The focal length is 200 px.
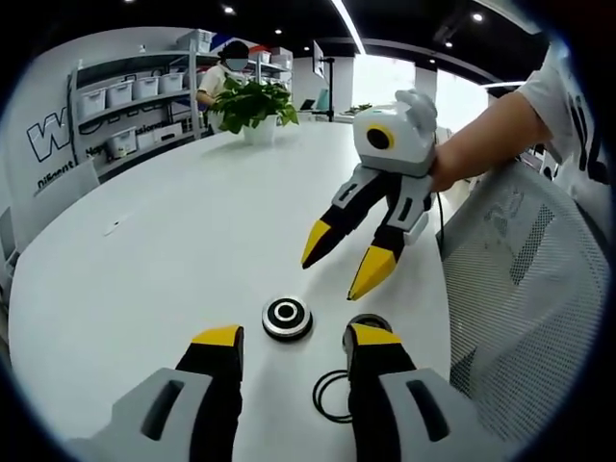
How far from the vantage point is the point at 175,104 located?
77.94 inches

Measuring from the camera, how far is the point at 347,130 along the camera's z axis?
4.044 ft

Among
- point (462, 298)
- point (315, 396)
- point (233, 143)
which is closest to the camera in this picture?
point (315, 396)

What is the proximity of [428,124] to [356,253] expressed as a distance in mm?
174

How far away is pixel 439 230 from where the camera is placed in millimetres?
300

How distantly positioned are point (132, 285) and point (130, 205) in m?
0.31

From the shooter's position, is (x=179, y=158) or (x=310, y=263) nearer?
(x=310, y=263)

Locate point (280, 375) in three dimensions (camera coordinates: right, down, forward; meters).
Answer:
(-0.018, 0.112, 0.133)

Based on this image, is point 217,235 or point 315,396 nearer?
point 315,396

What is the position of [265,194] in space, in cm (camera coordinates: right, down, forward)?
(-7.5, -7.6, 38.5)

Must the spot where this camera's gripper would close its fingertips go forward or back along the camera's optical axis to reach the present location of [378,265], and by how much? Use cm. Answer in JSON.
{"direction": "forward", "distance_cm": 3.4}

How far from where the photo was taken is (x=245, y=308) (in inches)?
7.27

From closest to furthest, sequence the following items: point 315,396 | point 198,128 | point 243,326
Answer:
point 315,396 < point 243,326 < point 198,128

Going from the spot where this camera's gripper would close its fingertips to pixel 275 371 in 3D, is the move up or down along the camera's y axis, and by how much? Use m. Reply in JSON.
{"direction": "down", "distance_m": 0.051}

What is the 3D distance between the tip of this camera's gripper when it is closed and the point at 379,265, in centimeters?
7.3

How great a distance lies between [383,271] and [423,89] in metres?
5.88

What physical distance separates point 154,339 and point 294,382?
14.1cm

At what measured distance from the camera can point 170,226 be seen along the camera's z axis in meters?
0.29

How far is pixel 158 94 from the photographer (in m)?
1.40

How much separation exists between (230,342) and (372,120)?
7.46 inches

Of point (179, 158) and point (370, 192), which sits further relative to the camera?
point (179, 158)

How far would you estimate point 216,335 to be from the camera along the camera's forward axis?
0.09 metres

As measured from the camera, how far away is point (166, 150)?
2.04 m

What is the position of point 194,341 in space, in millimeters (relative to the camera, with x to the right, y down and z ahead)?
(-53, 52, 79)

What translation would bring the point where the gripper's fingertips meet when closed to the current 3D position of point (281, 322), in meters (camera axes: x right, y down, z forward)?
(-0.022, 0.014, 0.039)

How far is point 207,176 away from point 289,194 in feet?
0.86

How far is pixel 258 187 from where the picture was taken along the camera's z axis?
0.41 metres
